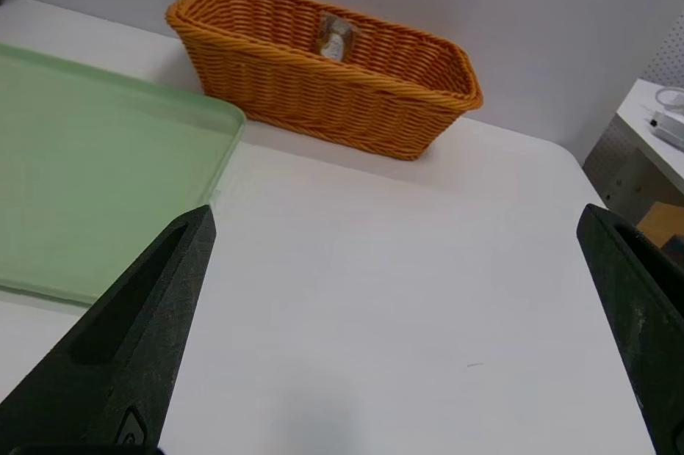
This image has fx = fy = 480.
From the lens, the orange wicker basket is about 17 inches away.
The real-world length of the orange wicker basket comes to approximately 10 inches.
